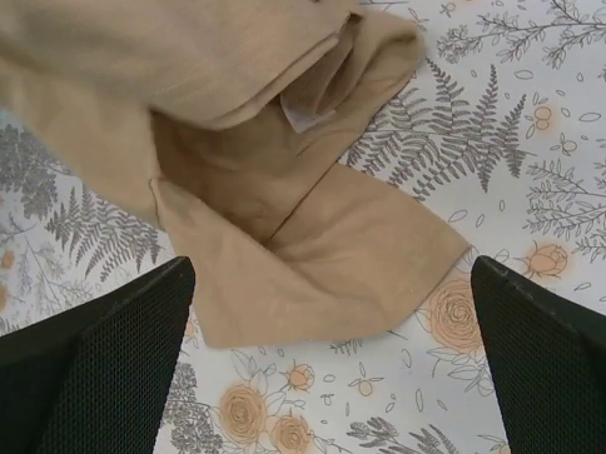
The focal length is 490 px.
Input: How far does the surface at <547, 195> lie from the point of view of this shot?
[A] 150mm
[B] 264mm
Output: B
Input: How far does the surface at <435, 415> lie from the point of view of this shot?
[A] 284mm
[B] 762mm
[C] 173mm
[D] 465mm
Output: A
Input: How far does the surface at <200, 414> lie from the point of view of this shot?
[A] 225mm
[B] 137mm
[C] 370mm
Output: C
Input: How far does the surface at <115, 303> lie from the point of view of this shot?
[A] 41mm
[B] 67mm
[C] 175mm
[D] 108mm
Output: D
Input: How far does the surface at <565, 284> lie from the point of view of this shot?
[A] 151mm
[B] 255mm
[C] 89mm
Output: B
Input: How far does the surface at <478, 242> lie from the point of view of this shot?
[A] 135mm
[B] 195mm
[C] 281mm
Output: C
